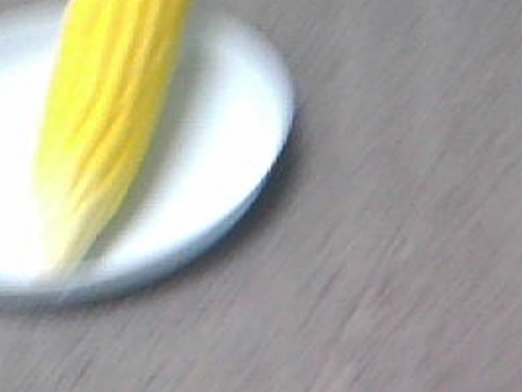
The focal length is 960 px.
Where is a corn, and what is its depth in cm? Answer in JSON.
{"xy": [130, 0], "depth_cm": 42.8}
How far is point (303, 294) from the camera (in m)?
0.39
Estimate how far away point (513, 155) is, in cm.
45.3
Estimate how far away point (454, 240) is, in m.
0.41
